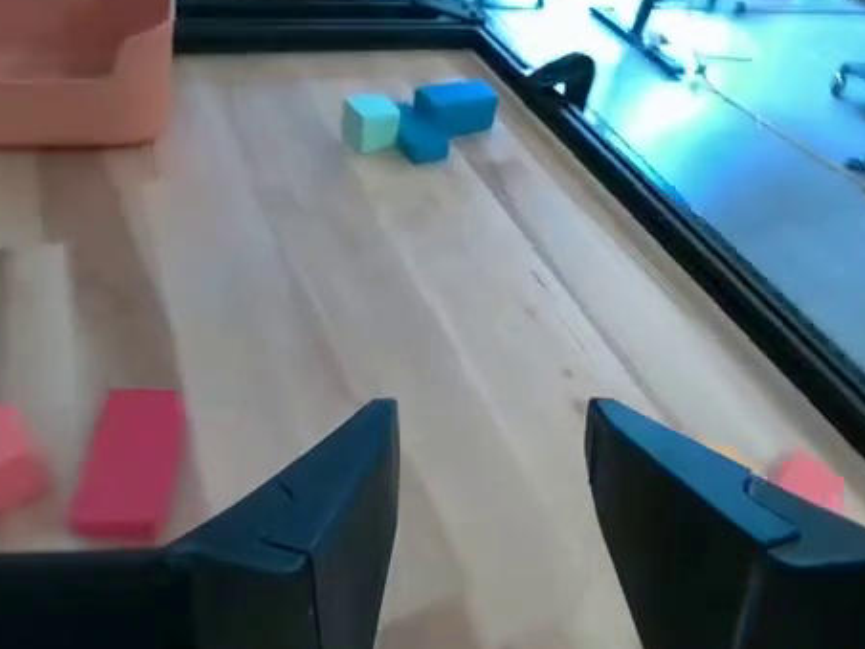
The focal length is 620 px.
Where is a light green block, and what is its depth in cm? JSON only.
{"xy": [368, 113], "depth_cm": 43.4}
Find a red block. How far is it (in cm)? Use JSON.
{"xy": [127, 487], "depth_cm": 23.6}
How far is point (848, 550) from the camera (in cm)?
5.7
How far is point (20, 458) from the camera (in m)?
0.223
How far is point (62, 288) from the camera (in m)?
0.315
